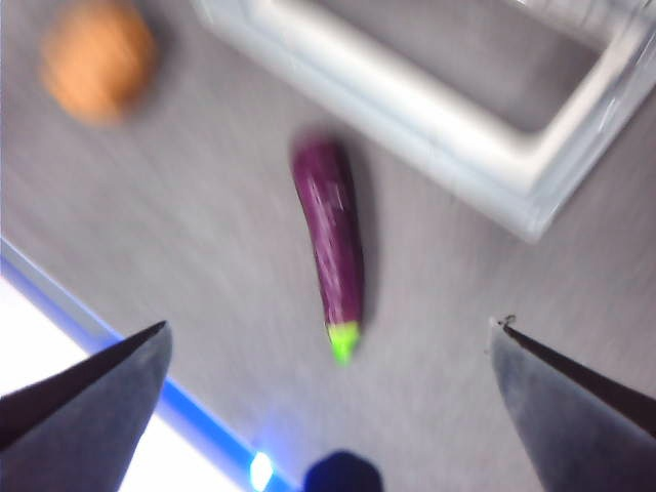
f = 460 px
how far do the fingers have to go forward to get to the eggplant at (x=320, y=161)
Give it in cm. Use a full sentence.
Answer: Looking down the gripper's axis, the fingertips are behind the eggplant at (x=320, y=161) by 22.1 centimeters.
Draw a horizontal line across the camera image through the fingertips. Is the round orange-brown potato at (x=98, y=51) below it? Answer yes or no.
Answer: No.
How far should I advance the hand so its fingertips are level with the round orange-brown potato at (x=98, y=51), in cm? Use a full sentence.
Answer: The round orange-brown potato at (x=98, y=51) lies ahead of the gripper tips, along the gripper axis, by 24.9 centimeters.
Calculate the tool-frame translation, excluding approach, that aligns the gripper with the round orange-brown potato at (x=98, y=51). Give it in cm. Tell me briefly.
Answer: You'd move 17.1 centimeters left and 8.1 centimeters up.
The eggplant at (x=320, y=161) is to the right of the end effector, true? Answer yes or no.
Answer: No
